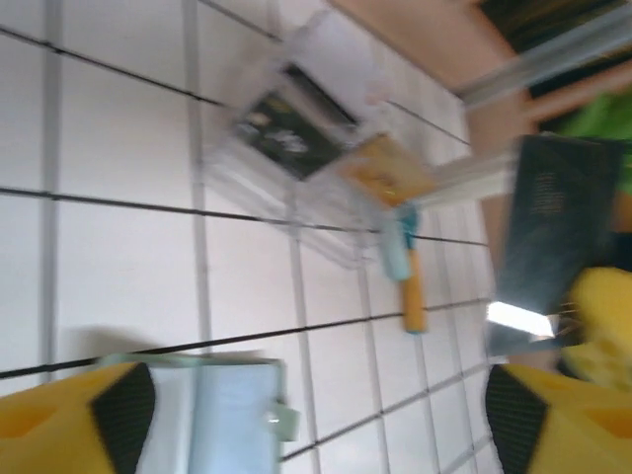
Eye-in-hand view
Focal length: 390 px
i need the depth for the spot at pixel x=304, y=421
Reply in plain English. Close to 34 centimetres.
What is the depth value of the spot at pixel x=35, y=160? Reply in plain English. It's 23 centimetres away.
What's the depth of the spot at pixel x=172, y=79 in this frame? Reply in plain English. 31 centimetres.
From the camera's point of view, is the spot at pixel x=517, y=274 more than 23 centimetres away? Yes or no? no
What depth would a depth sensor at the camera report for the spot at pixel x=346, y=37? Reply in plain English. It's about 28 centimetres away.
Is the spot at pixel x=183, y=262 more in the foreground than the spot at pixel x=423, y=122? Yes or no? yes
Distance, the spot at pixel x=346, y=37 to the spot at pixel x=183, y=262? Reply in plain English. Close to 20 centimetres.
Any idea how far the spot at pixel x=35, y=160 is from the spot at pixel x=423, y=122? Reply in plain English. Estimated: 54 centimetres.
